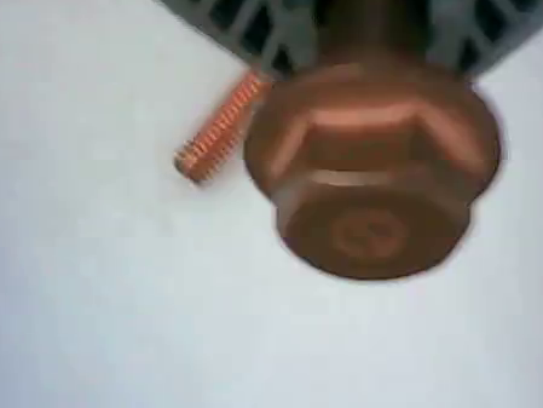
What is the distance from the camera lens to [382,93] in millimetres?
59

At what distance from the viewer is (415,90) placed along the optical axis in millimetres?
60

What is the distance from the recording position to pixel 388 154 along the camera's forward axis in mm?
61

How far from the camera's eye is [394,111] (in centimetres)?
6.0

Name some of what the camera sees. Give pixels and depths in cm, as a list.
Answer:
- copper bolt (371,168): 6.1 cm
